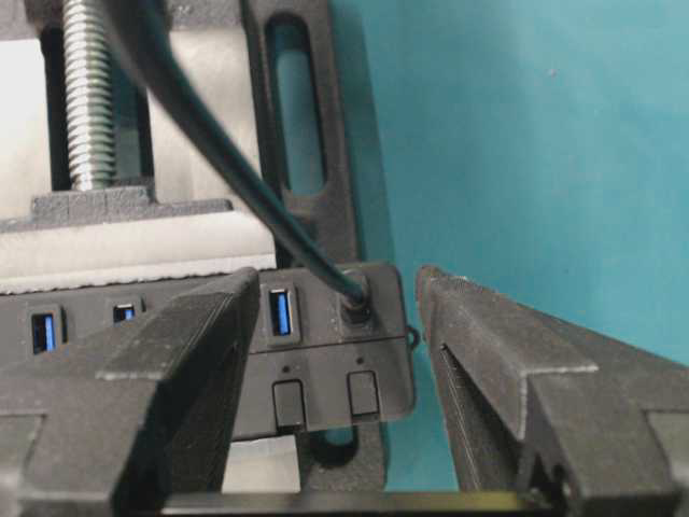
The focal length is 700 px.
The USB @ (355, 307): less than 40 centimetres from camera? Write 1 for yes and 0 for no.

1

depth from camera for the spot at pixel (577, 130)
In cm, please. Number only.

27.0

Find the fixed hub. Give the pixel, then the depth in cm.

(322, 365), 19.2 centimetres

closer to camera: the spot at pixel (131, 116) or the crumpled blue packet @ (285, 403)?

not in frame

